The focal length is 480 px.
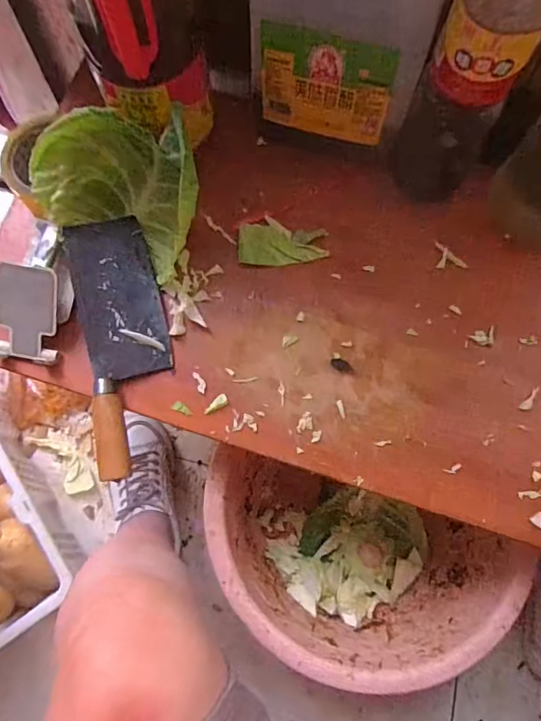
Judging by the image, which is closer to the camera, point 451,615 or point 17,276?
point 17,276

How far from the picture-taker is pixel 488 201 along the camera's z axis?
1.722ft

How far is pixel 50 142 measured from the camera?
1.564 ft

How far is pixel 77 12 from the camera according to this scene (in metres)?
0.41

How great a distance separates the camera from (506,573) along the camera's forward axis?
55.5cm

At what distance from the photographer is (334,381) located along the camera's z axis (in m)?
0.50

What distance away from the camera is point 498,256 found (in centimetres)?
52.3

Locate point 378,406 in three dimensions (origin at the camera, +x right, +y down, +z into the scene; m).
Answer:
(0.110, 0.047, 0.491)

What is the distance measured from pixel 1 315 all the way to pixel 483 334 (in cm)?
49.6

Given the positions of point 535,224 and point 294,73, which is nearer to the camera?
point 294,73

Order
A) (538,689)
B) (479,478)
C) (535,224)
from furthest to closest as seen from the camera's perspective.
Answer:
(538,689)
(535,224)
(479,478)

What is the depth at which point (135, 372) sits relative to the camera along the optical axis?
49.6cm

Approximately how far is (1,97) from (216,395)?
0.55 m

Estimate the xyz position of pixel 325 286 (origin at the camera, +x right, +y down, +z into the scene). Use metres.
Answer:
(0.059, -0.079, 0.525)

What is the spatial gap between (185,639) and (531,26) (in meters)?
0.48

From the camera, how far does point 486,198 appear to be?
52.4 centimetres

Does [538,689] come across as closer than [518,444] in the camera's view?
No

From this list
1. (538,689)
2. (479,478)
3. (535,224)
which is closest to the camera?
(479,478)

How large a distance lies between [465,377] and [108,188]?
417 mm

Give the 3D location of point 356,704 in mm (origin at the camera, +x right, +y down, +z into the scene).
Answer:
(118, 471, 637)

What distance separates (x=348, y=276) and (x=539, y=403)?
9.23 inches

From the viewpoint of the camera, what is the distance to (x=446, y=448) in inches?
18.80

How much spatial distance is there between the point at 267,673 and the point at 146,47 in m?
0.75
